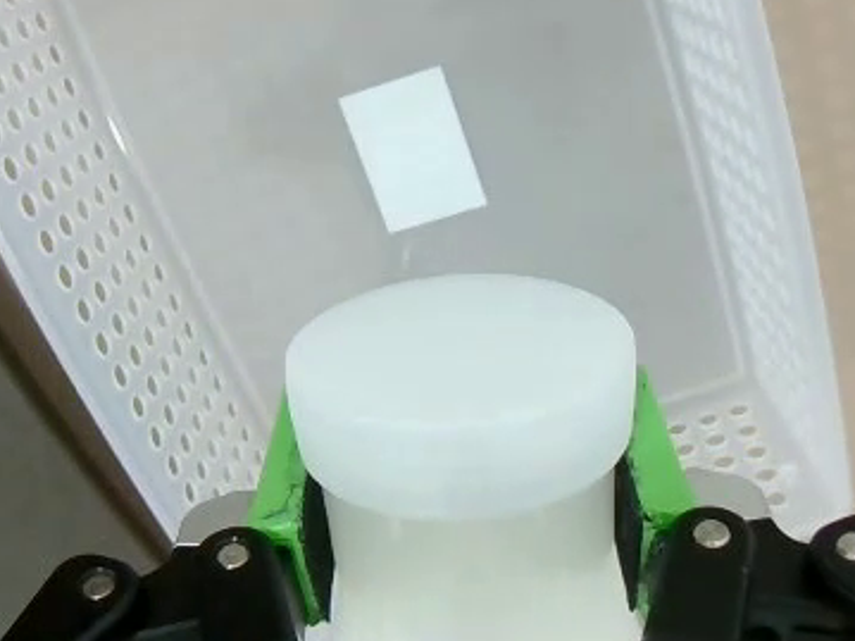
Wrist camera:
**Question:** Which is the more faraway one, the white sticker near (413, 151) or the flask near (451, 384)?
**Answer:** The white sticker

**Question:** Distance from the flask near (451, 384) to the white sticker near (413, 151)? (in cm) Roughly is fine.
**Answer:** Around 17 cm

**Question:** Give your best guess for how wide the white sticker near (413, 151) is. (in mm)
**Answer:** Around 36 mm

